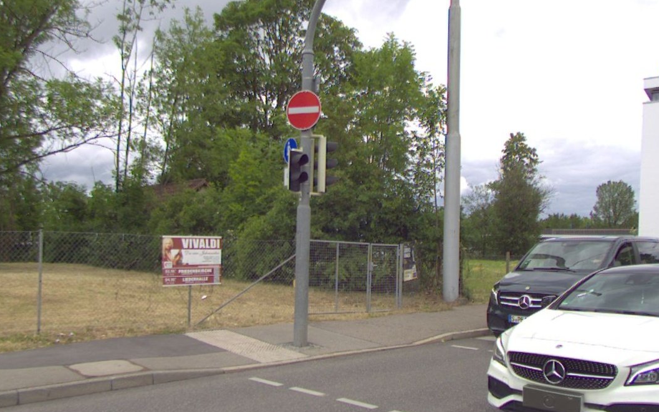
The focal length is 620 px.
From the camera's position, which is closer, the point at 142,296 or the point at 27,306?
the point at 27,306

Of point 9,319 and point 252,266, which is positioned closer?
point 9,319

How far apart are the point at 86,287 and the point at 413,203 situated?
8762mm

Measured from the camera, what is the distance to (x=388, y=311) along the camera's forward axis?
13.6 meters

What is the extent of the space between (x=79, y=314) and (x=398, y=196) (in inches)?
331

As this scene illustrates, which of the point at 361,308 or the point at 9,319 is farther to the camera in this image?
the point at 361,308

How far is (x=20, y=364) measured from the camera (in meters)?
7.14

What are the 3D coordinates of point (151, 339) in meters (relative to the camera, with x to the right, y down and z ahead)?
(-2.71, 1.96, 9.19)

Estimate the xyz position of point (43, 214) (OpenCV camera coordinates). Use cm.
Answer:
(-1738, 47, 3699)

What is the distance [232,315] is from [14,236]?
26.6m

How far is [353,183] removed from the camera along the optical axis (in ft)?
55.7

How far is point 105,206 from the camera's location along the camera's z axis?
28.6 m

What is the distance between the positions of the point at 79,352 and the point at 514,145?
72582 mm

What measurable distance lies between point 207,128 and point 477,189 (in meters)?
50.0

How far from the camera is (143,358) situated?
7.83 m

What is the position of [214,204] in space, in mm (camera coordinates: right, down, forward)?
(-4158, -41, 22353)

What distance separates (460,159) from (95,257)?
1690 centimetres

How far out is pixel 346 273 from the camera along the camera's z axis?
53.3 ft

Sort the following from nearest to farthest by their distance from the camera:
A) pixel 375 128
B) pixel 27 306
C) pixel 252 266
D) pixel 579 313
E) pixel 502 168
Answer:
pixel 579 313, pixel 27 306, pixel 375 128, pixel 252 266, pixel 502 168

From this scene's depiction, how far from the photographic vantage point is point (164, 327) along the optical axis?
1012 centimetres

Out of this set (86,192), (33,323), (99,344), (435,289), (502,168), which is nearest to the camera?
(99,344)

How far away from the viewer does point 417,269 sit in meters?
15.9

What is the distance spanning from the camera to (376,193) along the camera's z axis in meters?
16.3
